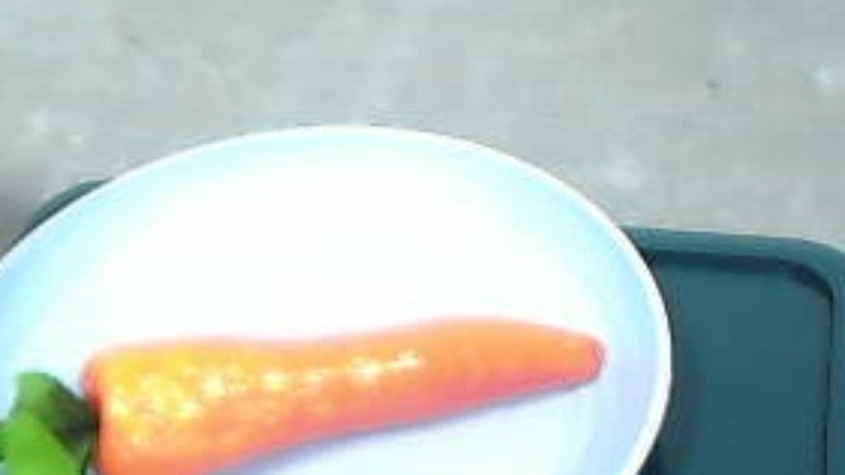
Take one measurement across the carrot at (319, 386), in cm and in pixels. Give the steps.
True span ≈ 13.1 cm
Edges: (101, 425), (590, 338)
Span in pixels = √((590 − 101)² + (425 − 338)²) = 497 px
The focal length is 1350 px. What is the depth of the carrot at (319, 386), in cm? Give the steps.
Distance from the camera = focal length × true span / span in pixels = 1350 × 13.1 / 497 = 35.6 cm
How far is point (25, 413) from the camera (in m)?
0.308
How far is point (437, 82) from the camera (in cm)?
50.3
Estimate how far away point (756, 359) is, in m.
0.380
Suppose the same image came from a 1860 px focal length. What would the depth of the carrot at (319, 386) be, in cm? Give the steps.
Distance from the camera = focal length × true span / span in pixels = 1860 × 13.1 / 497 = 49.0 cm
